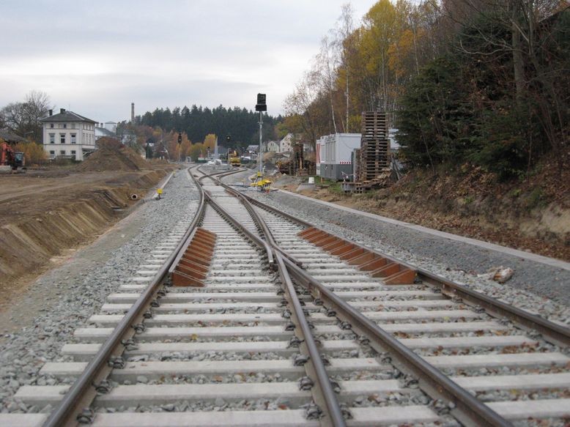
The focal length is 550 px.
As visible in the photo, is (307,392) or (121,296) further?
(121,296)

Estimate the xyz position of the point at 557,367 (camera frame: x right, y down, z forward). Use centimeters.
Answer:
(252, 142, 507)

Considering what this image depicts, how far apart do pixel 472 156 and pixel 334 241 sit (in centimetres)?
483

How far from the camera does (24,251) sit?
12.4 m

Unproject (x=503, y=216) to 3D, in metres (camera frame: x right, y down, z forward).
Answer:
(5.11, 0.07, 12.81)

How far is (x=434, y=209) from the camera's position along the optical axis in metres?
16.5

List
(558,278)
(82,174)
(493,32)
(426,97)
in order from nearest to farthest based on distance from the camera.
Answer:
(558,278), (493,32), (426,97), (82,174)

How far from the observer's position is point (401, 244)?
12953 mm

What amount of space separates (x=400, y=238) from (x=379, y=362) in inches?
333

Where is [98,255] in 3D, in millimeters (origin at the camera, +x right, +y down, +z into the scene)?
(-4115, 938, 12102)

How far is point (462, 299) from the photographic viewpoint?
293 inches

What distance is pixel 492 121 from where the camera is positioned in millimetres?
13680

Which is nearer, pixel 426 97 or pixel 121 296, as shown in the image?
pixel 121 296

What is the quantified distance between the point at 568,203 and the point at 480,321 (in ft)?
18.4

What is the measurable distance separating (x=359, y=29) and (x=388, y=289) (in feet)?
155

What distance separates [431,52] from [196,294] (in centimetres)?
2787

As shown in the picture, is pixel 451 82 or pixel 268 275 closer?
pixel 268 275

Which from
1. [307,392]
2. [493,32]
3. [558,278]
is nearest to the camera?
[307,392]

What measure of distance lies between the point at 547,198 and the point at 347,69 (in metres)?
38.5

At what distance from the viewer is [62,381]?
15.5ft

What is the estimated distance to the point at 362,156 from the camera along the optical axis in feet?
86.9

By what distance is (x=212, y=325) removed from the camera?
20.8ft

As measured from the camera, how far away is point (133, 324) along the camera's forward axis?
20.1 feet
